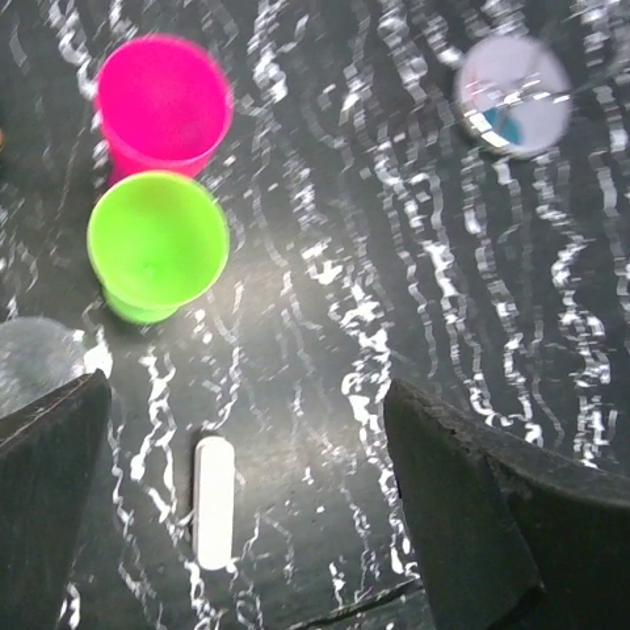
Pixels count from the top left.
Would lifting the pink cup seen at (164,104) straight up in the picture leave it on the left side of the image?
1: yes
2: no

1

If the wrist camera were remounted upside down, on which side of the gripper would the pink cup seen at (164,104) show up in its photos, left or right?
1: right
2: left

1

